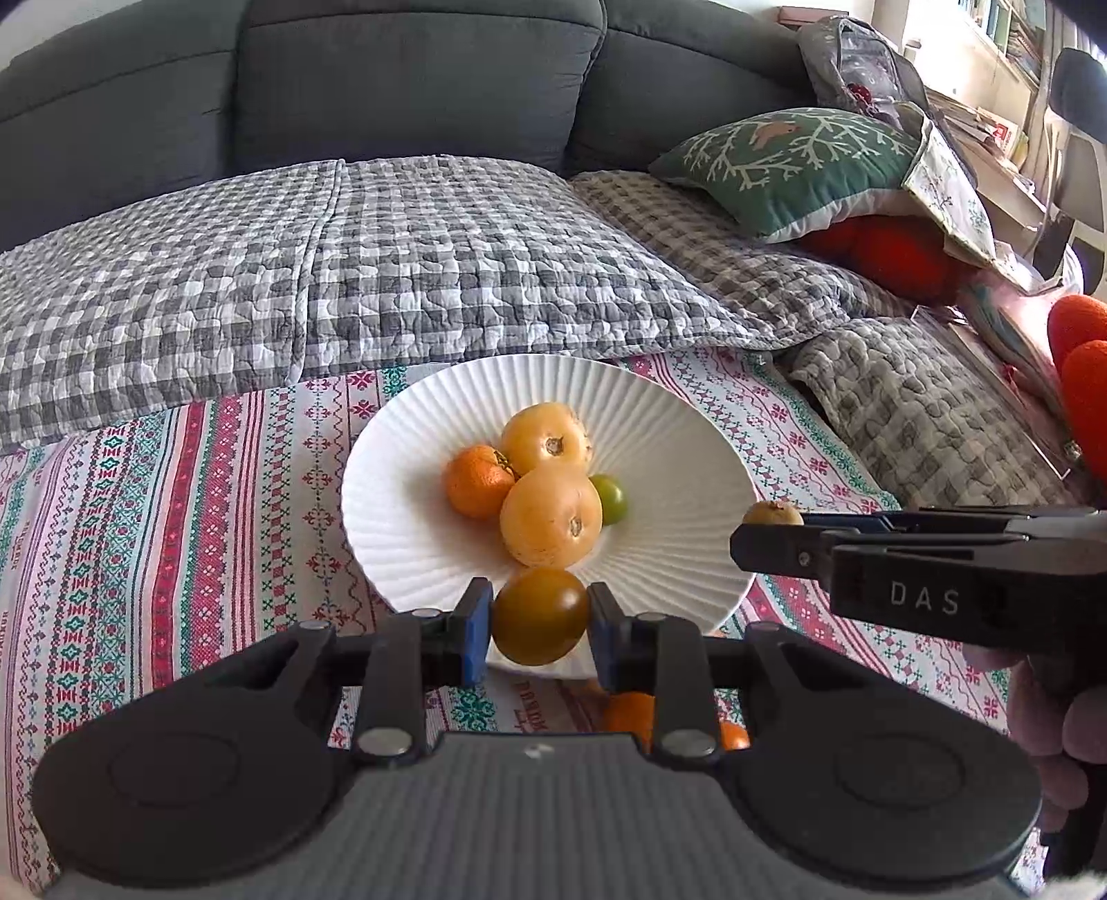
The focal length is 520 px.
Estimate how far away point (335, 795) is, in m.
0.050
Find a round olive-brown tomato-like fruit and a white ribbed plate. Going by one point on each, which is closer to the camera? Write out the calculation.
Round olive-brown tomato-like fruit: pixel (540, 613), depth ≈ 13.6 cm
White ribbed plate: pixel (690, 489), depth ≈ 28.1 cm
Depths: 13.6 < 28.1
Closer: round olive-brown tomato-like fruit
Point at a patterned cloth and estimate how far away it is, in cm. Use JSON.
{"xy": [159, 542], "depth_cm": 23.8}
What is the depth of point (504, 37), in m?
0.592
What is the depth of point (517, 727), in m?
0.206
